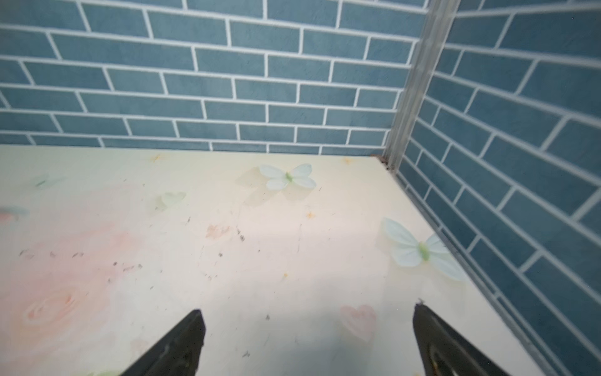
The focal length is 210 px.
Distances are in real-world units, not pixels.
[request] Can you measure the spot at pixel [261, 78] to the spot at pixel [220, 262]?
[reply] 314 millimetres
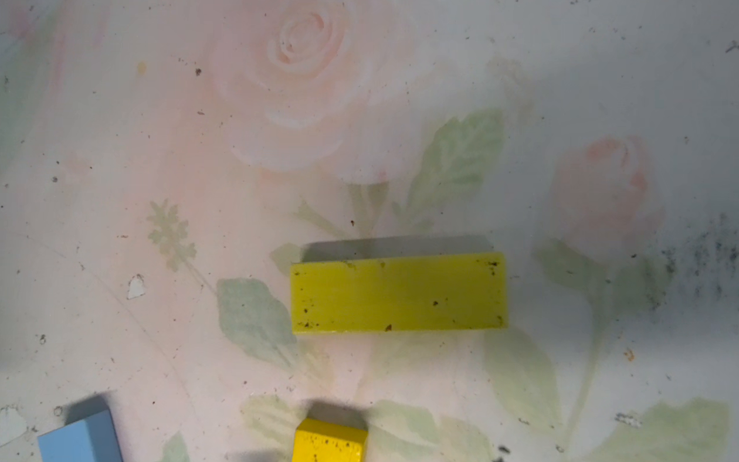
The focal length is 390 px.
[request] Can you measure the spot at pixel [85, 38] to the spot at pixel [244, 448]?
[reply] 218 millimetres
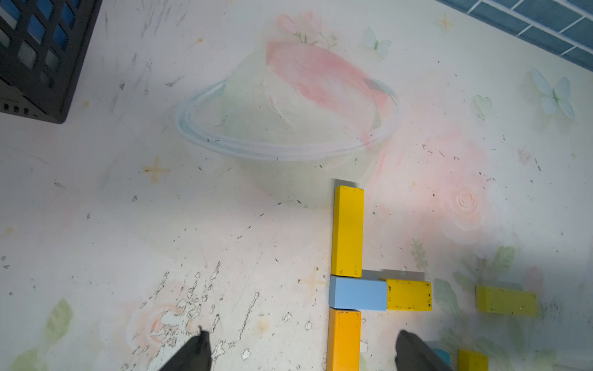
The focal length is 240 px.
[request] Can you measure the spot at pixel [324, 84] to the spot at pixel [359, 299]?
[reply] 235 millimetres
